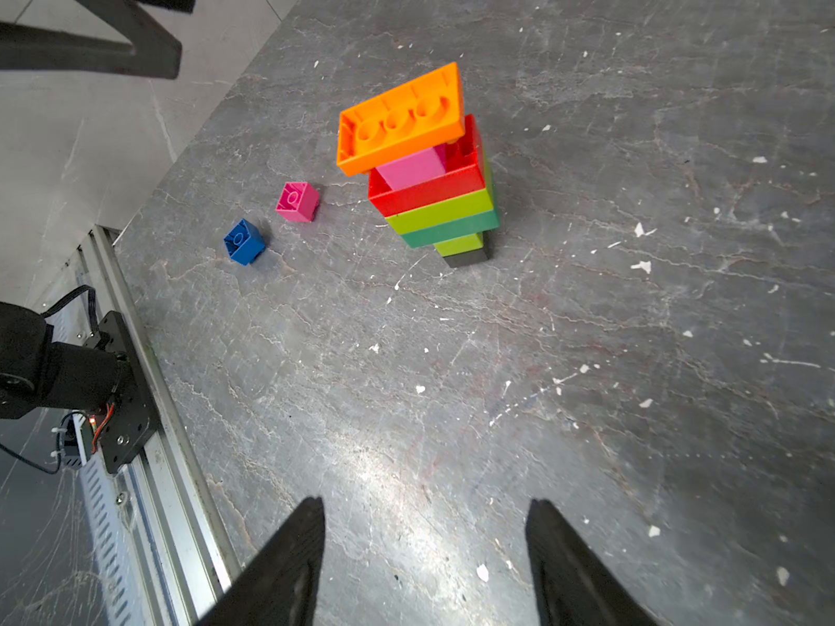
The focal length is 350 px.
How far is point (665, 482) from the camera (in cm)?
19.1
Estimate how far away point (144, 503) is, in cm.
34.2
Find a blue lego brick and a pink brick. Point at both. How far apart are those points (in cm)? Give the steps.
Blue lego brick: at (245, 242), depth ≈ 36.3 cm
Pink brick: at (404, 172), depth ≈ 18.2 cm
Difference in the image plane ≈ 17.8 cm
Depth difference = 36.3 - 18.2 = 18.1 cm
Total distance = √(difference in the image plane² + depth difference²) = √(17.8² + 18.1²) = 25.4 cm
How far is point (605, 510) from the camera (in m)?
0.20
